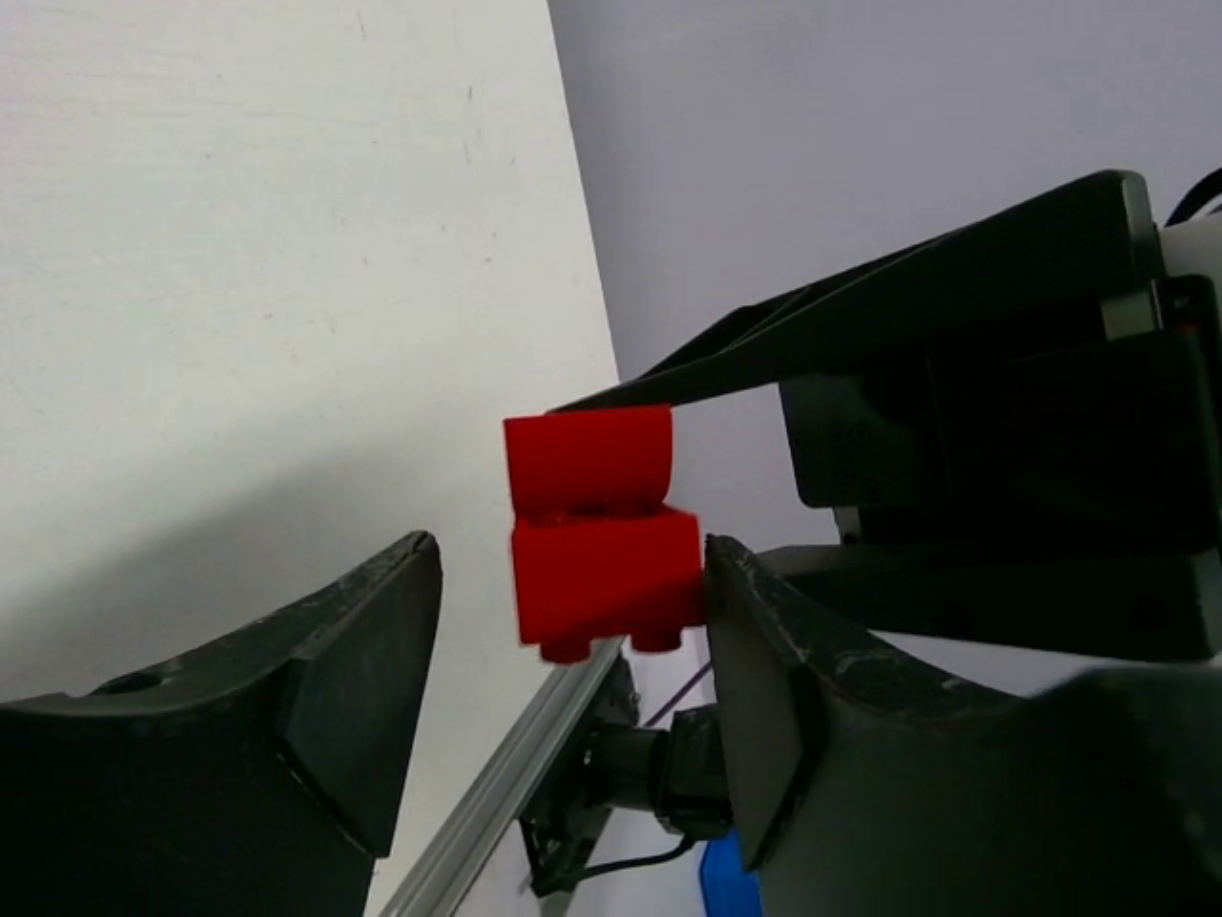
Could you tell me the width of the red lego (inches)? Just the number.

1.2

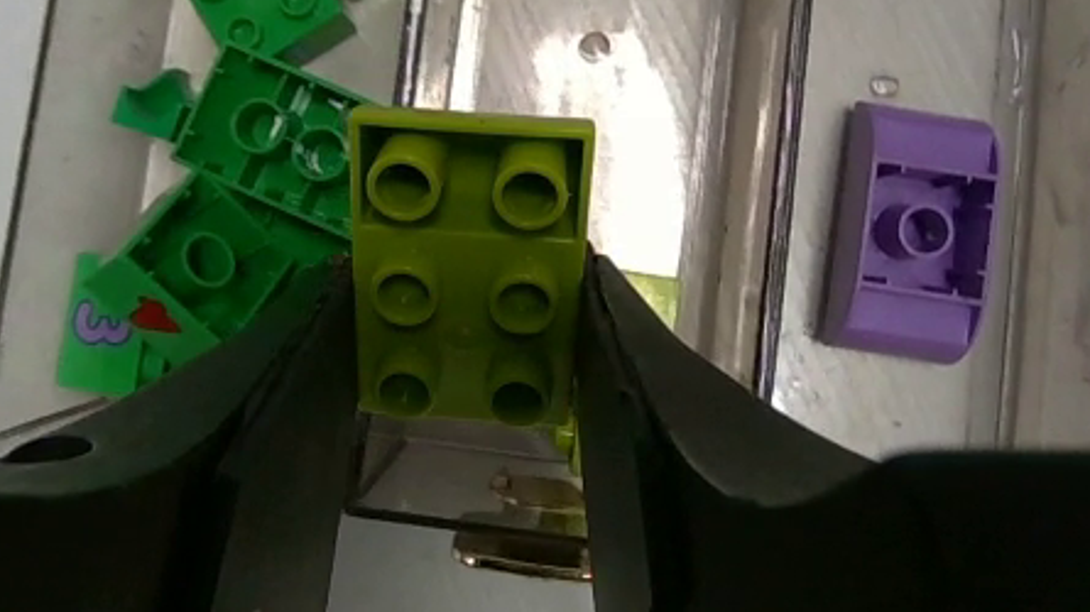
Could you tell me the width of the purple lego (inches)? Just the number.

1.4

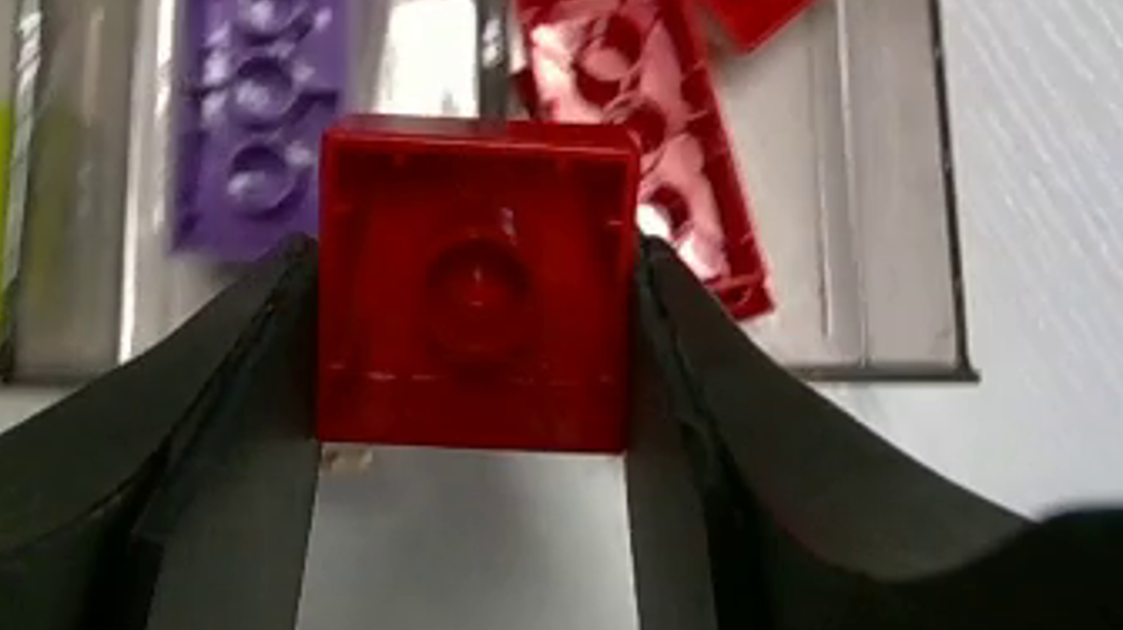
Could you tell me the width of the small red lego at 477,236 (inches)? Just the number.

1.2

